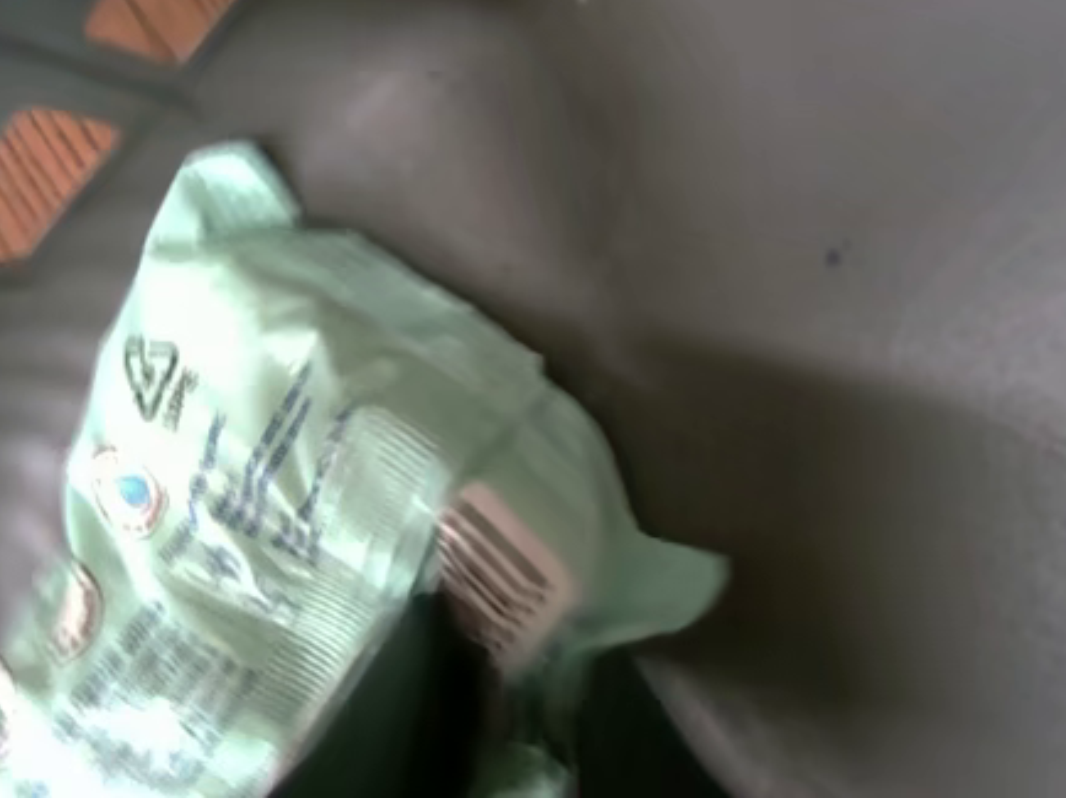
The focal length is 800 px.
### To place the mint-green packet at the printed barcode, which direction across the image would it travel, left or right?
right

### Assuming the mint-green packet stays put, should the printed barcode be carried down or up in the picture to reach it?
up

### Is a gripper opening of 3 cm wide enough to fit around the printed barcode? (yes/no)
yes

